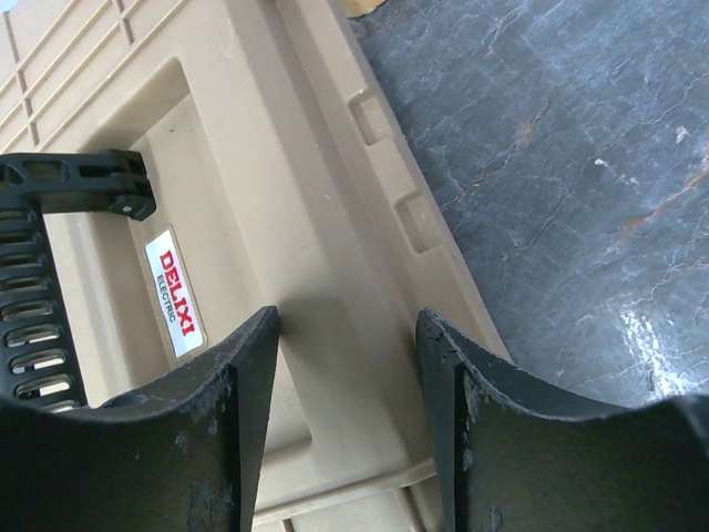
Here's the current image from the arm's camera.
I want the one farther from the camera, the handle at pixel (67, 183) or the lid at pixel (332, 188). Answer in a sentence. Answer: The handle lies farther out.
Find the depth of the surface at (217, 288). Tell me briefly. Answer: Estimated at 8 inches.
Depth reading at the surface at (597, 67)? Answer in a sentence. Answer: It's about 12 inches away.
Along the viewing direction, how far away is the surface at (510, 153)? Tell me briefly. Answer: About 13 inches from the camera.
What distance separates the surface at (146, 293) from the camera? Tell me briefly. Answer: Estimated at 8 inches.
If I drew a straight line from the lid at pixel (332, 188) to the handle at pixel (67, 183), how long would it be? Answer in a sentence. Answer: That's roughly 5 inches.
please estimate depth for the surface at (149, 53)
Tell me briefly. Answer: Somewhere near 8 inches.
